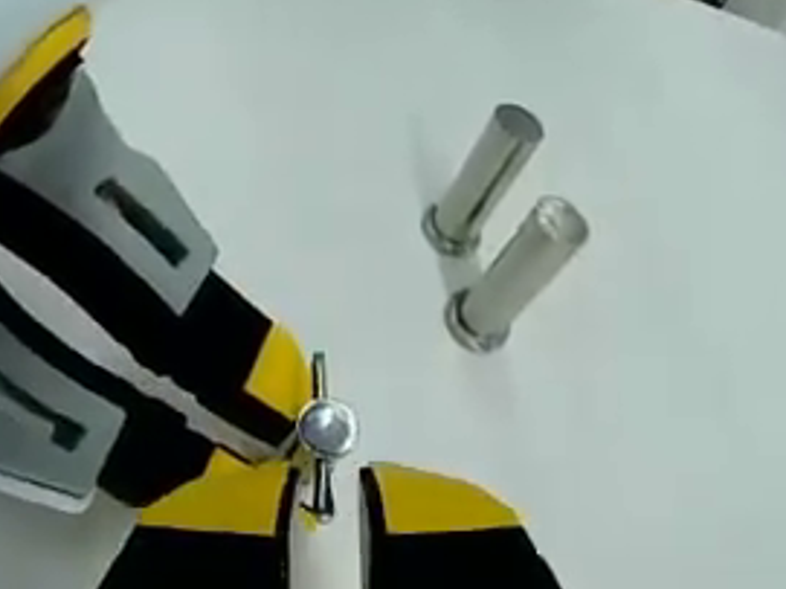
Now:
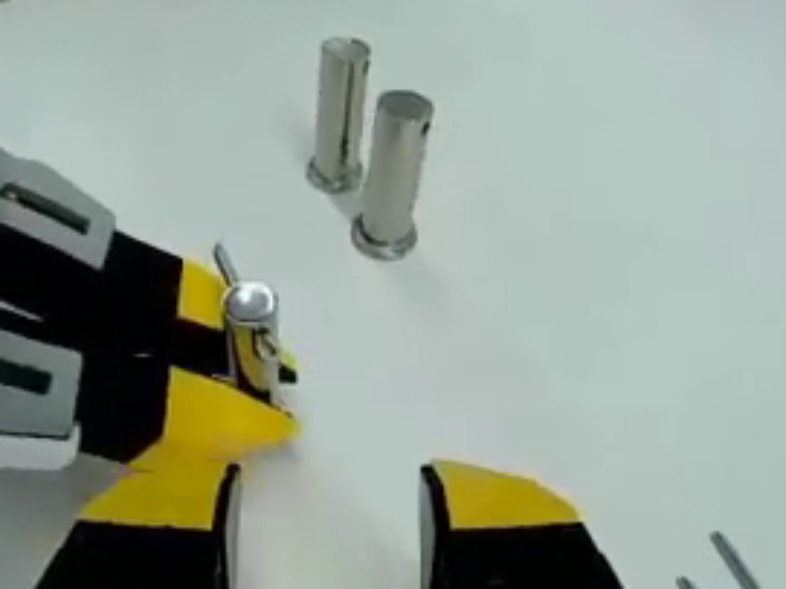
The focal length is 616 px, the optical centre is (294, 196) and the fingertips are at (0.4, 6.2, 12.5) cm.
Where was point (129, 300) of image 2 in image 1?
[200, 352]
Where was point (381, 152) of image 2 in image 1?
[517, 255]
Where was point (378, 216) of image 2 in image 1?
[482, 307]
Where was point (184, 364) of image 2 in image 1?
[233, 447]
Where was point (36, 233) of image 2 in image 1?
[122, 252]
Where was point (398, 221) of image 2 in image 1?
[498, 319]
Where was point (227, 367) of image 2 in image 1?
[280, 454]
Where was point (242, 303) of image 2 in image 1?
[319, 425]
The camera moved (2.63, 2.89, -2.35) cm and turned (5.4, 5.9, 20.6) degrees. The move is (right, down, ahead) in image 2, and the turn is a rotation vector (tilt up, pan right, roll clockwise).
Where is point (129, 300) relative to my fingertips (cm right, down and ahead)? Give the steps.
Match in image 1: (200, 352)
Lens distortion: small
Without the rotation = (200, 352) rotated by (-5.4, -5.9, -20.6) degrees = (206, 454)
Parallax in y = 454 - 300 = 154 px
Pixels from centre = 454 - 196 = 258 px
Depth = (focal length * move down - pixels from centre * move ahead) / parallax = (616 * 2.89 - 258 * (-2.35)) / 154 = (1780.24 - (-606.3)) / 154 = 2386.54 / 154 = 15.5 cm
Right of the camera ≈ -4.3 cm
Down from the camera ≈ 2.7 cm
Offset = (right, down, depth) - fingertips = (-4.3, 2.7, 15.5) - (0.4, 6.2, 12.5) = (-4.7, -3.5, 3.0) cm
If I closed now, would that point be between the fingertips? no
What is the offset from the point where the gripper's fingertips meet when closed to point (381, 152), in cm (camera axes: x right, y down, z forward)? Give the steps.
Match in image 1: (517, 255)
Lens distortion: small
Without the rotation = (517, 255) rotated by (-5.4, -5.9, -20.6) degrees = (467, 241)
Parallax in y = 241 - 152 = 89 px
Pixels from centre = 241 - 196 = 45 px
Depth = (focal length * move down - pixels from centre * move ahead) / parallax = (616 * 2.89 - 45 * (-2.35)) / 89 = (1780.24 - (-105.75)) / 89 = 1885.99 / 89 = 21.2 cm
Right of the camera = (x - centre x) * depth / focal length = (381 - 294) * 21.2 / 616 = 3.0 cm
Down from the camera = (y - centre y) * depth / focal length = (152 - 196) * 21.2 / 616 = -1.5 cm
Offset = (right, down, depth) - fingertips = (3.0, -1.5, 21.2) - (0.4, 6.2, 12.5) = (2.6, -7.7, 8.7) cm
If I closed now, would that point be between the fingertips? no
